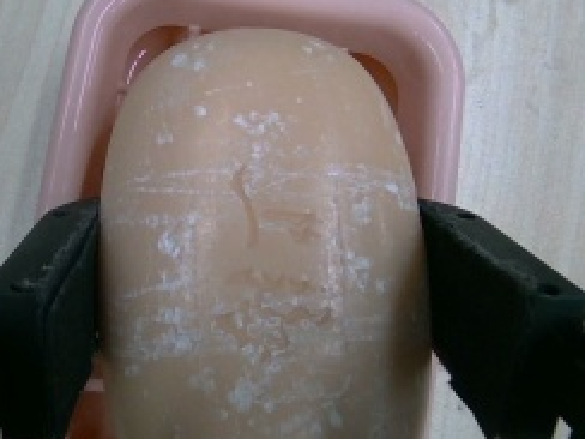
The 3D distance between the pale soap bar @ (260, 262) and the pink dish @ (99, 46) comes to 2.6 inches.
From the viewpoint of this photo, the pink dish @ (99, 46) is 4.2 inches away.
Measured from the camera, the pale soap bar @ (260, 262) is 2.9 inches away.
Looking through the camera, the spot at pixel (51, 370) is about 2.5 inches away.
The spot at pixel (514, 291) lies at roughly 2.9 inches from the camera.
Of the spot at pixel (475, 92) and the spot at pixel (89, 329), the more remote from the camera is the spot at pixel (475, 92).
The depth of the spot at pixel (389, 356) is 3.1 inches.
